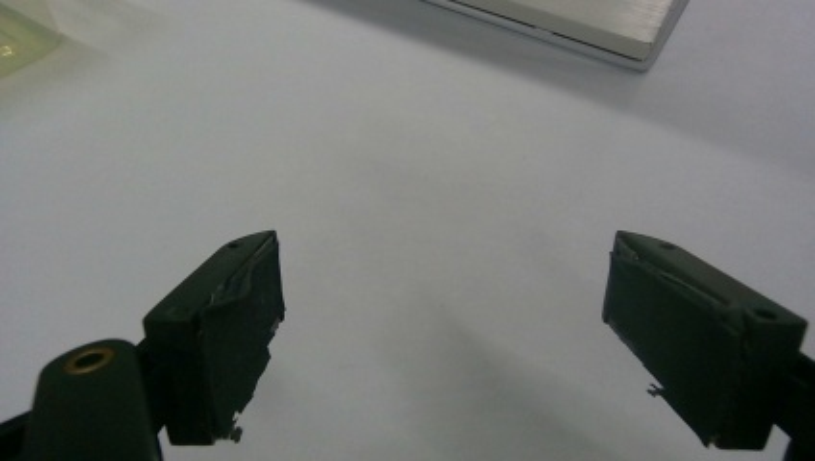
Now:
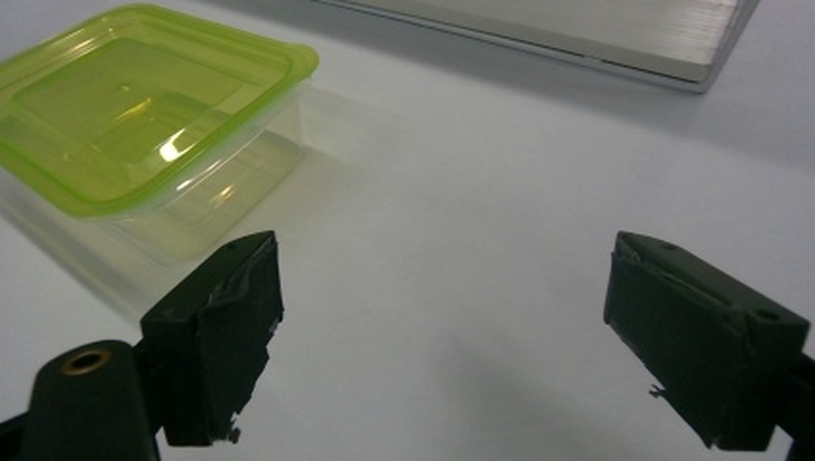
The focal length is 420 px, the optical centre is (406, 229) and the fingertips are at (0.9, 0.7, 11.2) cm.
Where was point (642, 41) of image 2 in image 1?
[592, 15]
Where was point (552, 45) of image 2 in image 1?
[506, 14]
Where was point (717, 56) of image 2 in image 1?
[659, 36]
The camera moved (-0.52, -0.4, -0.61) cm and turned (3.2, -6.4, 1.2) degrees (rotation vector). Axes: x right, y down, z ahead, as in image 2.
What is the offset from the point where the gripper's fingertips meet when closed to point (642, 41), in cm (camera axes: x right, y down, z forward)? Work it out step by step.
Same point in image 1: (592, 15)
Lens distortion: small
Without the rotation = (592, 15) rotated by (-3.2, 6.4, -1.2) degrees = (641, 28)
Disparity in y = 28 - 41 = -13 px
Pixels from centre = 28 - 229 = -201 px
Depth = (focal length · move down - pixels from centre · move ahead) / disparity = (420 · (-0.4) - (-201) · (-0.61)) / (-13) = (-168 - 122.61) / (-13) = -290.61 / (-13) = 22.4 cm
Right of the camera ≈ 12.8 cm
Down from the camera ≈ -10.2 cm
Offset = (right, down, depth) - fingertips = (12.8, -10.2, 22.4) - (0.9, 0.7, 11.2) = (11.9, -10.9, 11.2) cm
Between the fingers? no
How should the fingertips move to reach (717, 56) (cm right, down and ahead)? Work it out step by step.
Same point in image 1: (659, 36)
Lens distortion: small, but the point shifts too little to triangulate reliably
Depth ≈ 21.3 cm
Right of the camera ≈ 16.0 cm
Down from the camera ≈ -8.9 cm
Offset = (right, down, depth) - fingertips = (16.0, -8.9, 21.3) - (0.9, 0.7, 11.2) = (15.1, -9.6, 10.1) cm
Between the fingers? no
